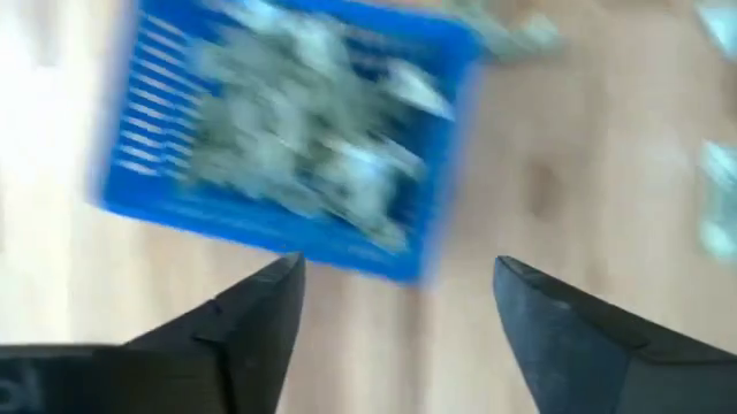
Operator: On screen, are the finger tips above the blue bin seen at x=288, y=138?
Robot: No.
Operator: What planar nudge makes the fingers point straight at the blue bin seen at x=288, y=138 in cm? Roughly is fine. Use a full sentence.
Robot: Lining up the fingers on the blue bin seen at x=288, y=138 means moving them 5 cm to the left and 3 cm up.
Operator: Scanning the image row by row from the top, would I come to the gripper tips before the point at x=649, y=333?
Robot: Yes.
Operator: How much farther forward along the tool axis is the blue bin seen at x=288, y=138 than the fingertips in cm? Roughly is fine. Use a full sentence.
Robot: The approach-axis offset between the TCP and the blue bin seen at x=288, y=138 is 9 cm.
